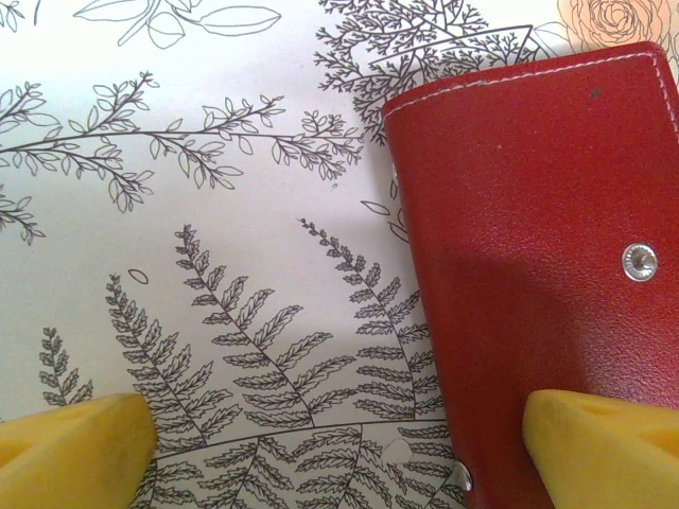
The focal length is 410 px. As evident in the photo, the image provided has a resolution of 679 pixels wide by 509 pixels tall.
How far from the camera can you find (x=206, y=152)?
0.335 ft

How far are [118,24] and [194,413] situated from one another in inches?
3.84

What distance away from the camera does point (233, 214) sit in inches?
3.99

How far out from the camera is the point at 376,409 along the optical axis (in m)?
0.10

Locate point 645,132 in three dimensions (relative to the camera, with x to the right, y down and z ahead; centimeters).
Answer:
(7.3, -3.0, 9.9)

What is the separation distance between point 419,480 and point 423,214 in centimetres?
6.4

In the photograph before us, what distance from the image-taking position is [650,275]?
3.69 inches

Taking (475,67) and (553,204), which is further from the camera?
(475,67)

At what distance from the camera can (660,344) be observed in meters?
0.09

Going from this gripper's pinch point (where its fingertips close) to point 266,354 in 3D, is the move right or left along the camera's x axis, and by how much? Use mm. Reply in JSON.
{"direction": "left", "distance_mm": 20}

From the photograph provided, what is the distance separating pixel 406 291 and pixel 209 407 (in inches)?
2.16

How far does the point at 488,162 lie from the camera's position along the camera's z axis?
9.4 cm

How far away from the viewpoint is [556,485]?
82 millimetres

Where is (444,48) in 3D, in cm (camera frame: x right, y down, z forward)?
(2.8, -5.7, 11.4)

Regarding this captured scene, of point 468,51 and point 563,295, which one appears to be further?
point 468,51

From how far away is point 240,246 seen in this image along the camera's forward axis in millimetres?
101

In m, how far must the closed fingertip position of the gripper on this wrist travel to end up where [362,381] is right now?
0.008

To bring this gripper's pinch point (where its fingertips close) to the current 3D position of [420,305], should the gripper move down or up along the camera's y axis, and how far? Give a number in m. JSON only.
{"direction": "up", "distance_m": 0.022}

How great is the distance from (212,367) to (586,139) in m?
0.10

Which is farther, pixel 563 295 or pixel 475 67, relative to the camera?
pixel 475 67

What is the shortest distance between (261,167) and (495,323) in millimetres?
67

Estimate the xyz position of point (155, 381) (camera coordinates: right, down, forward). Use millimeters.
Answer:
(-43, 29, 95)

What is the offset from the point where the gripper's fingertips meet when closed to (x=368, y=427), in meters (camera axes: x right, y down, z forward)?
(0.004, 0.007, 0.006)

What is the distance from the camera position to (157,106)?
102 mm

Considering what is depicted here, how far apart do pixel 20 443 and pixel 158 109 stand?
76 millimetres
